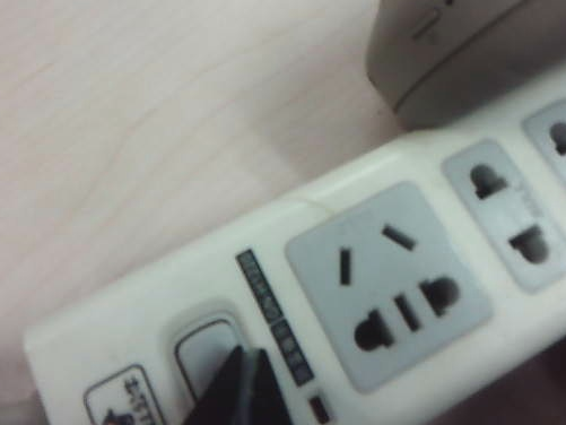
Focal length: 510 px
How distant is the button seen at (x=205, y=348) from the gripper fingertips? Roughly is fine.
1 centimeter
side-to-side offset of the off-white power strip from fingertips
Roughly is fine.
right by 3 centimeters
